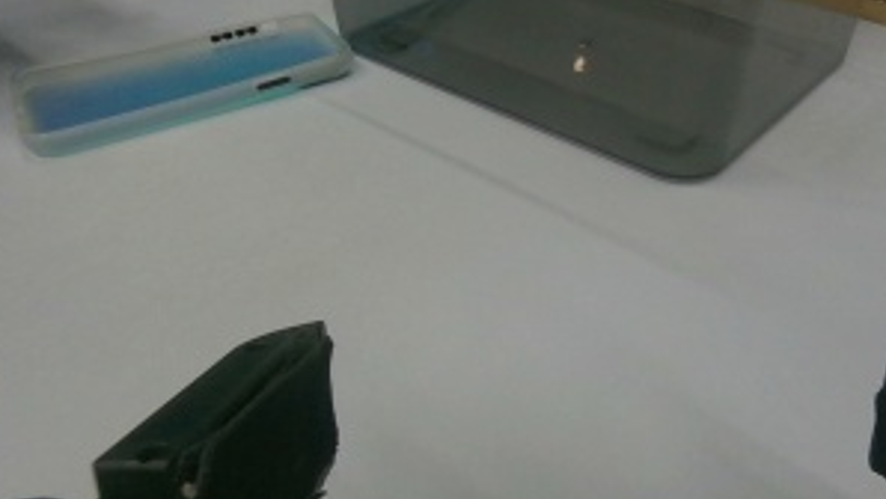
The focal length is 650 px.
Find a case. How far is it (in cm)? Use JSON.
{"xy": [182, 78], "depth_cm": 31.9}
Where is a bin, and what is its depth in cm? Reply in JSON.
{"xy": [584, 60], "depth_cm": 24.4}
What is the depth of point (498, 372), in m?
0.190
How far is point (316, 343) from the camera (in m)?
0.085
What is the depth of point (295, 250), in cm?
22.9
